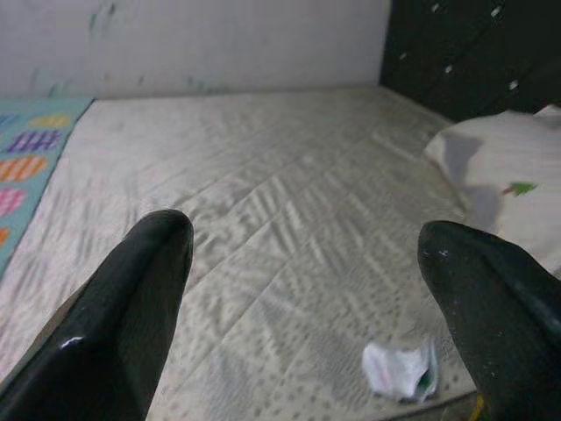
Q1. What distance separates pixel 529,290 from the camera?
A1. about 6.2 centimetres

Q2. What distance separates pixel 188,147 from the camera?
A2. about 96.7 centimetres

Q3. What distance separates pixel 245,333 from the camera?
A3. about 47.6 centimetres

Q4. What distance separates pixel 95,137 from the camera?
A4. about 100.7 centimetres

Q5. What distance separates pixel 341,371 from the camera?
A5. about 43.6 centimetres

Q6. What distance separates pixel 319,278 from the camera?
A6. about 56.8 centimetres

